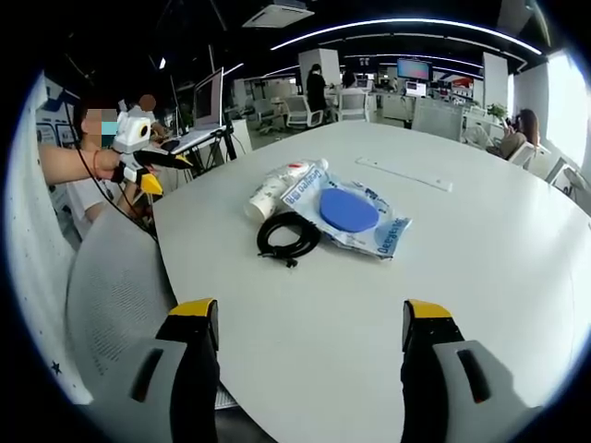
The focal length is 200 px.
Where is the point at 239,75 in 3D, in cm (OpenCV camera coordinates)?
(-185.3, -398.8, 423.7)

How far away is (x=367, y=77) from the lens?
2.817m

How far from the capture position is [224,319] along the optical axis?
221 mm

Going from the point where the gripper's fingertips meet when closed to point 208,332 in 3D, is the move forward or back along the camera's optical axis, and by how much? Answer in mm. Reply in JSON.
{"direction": "back", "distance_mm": 58}

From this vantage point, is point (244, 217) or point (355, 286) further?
point (244, 217)

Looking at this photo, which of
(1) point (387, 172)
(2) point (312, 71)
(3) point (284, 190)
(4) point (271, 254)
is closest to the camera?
(4) point (271, 254)

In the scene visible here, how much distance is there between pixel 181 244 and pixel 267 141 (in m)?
3.750

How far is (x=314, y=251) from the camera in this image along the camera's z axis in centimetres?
30.8

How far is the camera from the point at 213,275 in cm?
28.6

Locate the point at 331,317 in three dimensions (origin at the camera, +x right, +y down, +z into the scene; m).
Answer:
(0.033, 0.126, 0.214)

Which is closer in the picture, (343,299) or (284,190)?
(343,299)

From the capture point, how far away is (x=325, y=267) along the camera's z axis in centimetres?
28.0

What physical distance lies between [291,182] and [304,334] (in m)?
0.342

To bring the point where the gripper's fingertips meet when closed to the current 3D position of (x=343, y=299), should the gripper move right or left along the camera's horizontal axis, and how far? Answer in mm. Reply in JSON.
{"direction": "right", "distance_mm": 38}

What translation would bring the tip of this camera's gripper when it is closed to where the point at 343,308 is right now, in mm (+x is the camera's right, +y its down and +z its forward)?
(36, 62, 94)

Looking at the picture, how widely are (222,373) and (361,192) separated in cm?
36.4

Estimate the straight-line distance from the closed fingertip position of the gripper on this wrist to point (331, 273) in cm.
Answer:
14.7

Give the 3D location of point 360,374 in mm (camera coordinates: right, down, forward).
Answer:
(59, 170, 150)

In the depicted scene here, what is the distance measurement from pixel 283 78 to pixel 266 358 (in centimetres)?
621.4

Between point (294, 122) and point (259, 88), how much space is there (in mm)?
2865

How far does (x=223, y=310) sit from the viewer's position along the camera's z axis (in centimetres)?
23.3

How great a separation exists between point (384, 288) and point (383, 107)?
548.1cm

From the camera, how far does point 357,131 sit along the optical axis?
88.0 centimetres

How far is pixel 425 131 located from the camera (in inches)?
51.44

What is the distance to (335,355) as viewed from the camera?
0.568 ft

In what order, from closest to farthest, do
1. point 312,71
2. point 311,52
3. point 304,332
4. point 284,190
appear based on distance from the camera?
point 304,332 < point 284,190 < point 312,71 < point 311,52

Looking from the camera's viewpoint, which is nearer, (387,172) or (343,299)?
(343,299)
